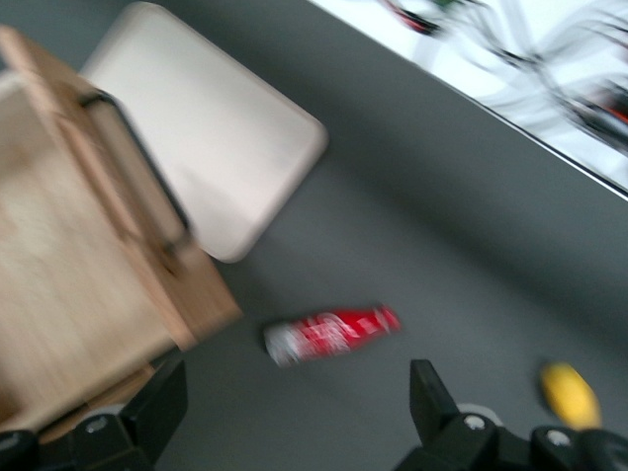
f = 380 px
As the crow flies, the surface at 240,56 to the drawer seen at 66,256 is 40.2 cm.
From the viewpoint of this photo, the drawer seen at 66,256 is 38.2 cm away.
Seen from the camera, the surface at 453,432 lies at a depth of 9.1 cm.
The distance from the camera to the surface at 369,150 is 59.4 cm.
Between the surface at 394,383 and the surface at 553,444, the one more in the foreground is the surface at 553,444.
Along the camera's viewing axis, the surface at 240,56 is 60.6 cm out.
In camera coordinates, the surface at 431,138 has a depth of 58.8 cm.
